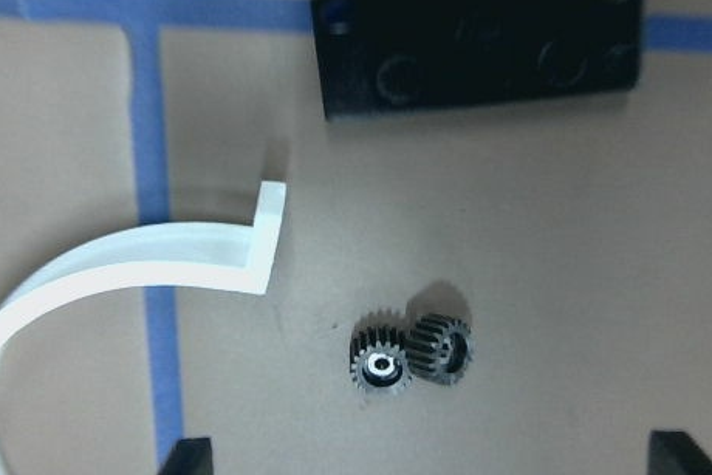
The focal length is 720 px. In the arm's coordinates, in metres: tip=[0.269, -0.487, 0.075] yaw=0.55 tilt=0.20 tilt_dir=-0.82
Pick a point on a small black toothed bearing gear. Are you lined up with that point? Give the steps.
Small black toothed bearing gear: pixel (437, 344)
Spot straight below the gripper: (400, 298)
Offset right in the picture: about 0.011 m
Offset up in the picture: about -0.011 m
Picture right, in the arm's axes = (cos(yaw), sin(yaw)) = (cos(0.55), sin(0.55)) = (0.853, 0.523)
Picture up, in the arm's axes = (-sin(yaw), cos(yaw)) = (-0.523, 0.853)
Move = offset right * picture right + offset up * picture up = 0.011 * (0.853, 0.523) + (-0.011) * (-0.523, 0.853) = (0.015, -0.004) m
Goal = tip + move = (0.269, -0.487) + (0.015, -0.004) = (0.284, -0.491) m
Length of the move = sqrt(0.015^2 + (-0.004)^2) = 0.016 m
Lined up (within 0.02 m)? 0.016 < 0.02, so yes
